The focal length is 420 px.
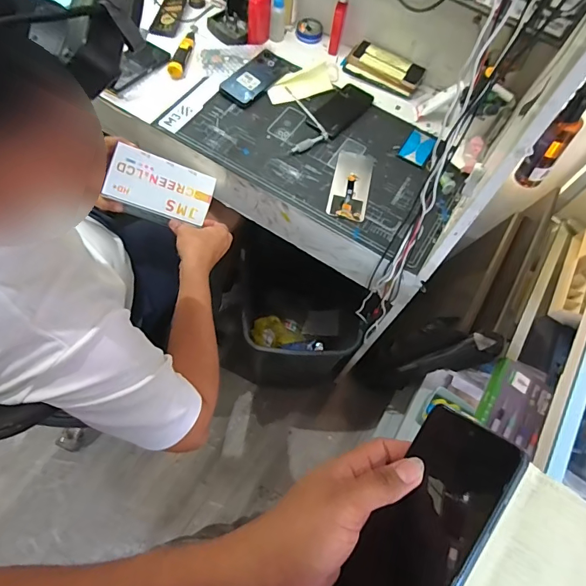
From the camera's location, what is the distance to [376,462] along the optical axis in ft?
1.014

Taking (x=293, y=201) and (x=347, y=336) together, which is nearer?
(x=293, y=201)

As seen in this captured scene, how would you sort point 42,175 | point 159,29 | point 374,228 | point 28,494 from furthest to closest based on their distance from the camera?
point 28,494
point 159,29
point 374,228
point 42,175

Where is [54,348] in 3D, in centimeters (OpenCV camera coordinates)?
(-23.2, 5.4, 40.9)

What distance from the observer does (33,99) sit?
13.65 inches

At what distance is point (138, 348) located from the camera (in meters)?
0.497

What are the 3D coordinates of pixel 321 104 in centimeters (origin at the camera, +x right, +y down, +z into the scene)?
(6.0, -39.5, 88.2)

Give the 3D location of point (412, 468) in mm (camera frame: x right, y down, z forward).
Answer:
(84, 123, 294)

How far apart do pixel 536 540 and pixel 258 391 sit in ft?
3.797

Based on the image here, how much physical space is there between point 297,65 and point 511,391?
815mm

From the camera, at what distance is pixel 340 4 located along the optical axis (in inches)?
34.75

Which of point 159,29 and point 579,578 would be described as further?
point 159,29

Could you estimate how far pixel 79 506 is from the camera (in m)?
1.174

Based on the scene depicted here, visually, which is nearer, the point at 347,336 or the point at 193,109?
the point at 193,109

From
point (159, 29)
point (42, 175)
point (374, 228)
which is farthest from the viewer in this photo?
point (159, 29)

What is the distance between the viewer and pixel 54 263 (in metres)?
0.456

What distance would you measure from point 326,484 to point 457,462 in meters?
0.091

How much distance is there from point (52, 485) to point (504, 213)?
1.447 metres

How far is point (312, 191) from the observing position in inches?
31.40

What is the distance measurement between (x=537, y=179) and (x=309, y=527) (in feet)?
1.820

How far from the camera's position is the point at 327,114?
870 mm

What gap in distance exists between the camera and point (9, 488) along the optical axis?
46.74 inches

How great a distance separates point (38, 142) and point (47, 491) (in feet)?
3.825
